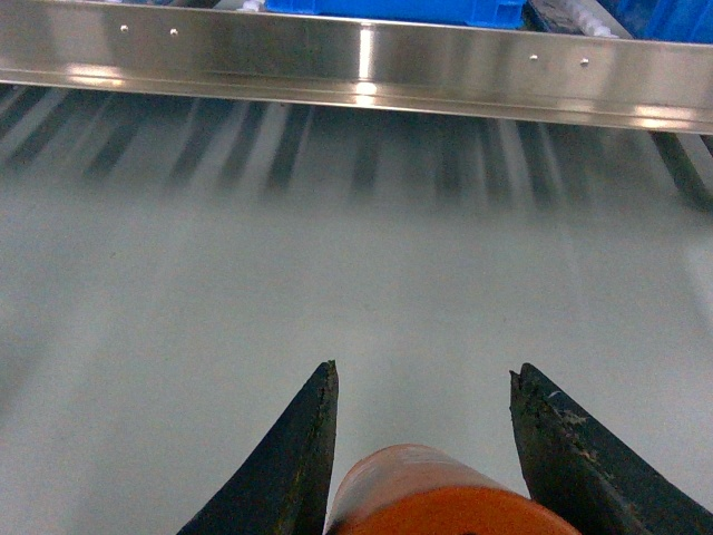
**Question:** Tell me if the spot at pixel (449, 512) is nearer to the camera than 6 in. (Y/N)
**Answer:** Y

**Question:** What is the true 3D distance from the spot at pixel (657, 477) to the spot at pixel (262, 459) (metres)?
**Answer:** 0.059 m

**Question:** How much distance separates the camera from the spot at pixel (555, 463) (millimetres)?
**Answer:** 72 mm

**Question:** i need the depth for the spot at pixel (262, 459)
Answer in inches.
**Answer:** 2.8 in

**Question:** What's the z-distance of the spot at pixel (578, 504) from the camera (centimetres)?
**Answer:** 6.4 cm

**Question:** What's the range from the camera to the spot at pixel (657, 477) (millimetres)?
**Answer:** 64 mm

